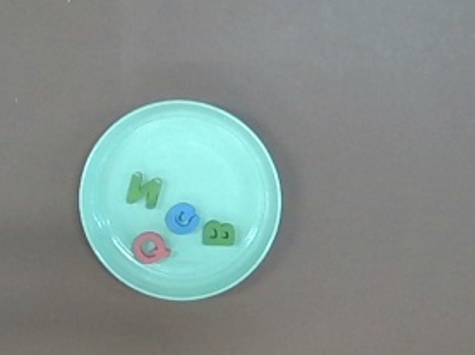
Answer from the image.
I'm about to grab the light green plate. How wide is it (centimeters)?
I'd estimate 19.8 cm.
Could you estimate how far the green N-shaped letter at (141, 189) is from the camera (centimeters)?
It's 67.3 cm away.
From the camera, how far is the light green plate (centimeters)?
It's about 67.4 cm away.
